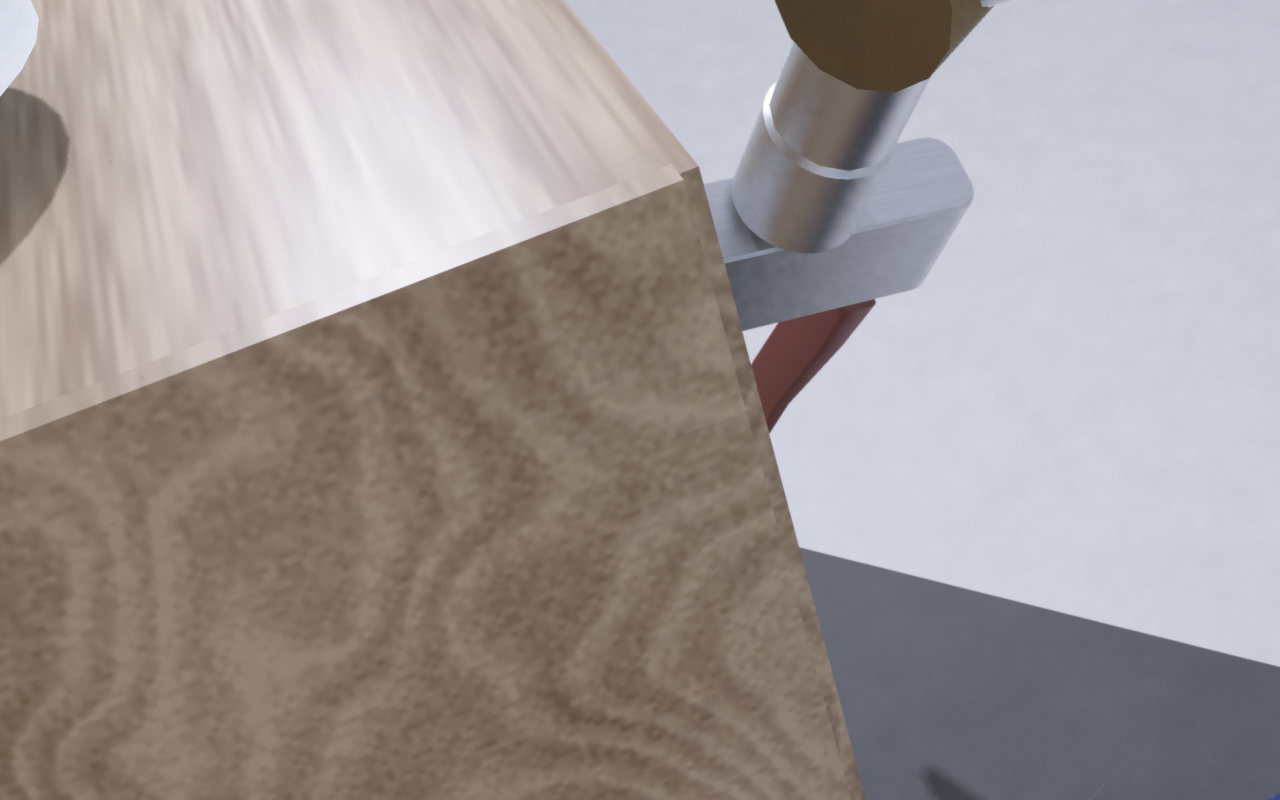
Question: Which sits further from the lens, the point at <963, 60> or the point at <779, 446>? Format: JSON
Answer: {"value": "point at <963, 60>"}

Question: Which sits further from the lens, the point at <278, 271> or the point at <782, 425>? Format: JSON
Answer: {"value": "point at <782, 425>"}

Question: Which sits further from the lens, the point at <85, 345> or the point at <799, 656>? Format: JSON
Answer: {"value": "point at <799, 656>"}

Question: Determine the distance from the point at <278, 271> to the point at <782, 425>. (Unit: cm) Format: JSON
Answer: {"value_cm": 190.1}

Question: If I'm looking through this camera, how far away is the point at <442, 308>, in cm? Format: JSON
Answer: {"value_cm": 28.0}

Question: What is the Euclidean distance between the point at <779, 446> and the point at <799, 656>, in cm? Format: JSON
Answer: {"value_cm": 181.3}

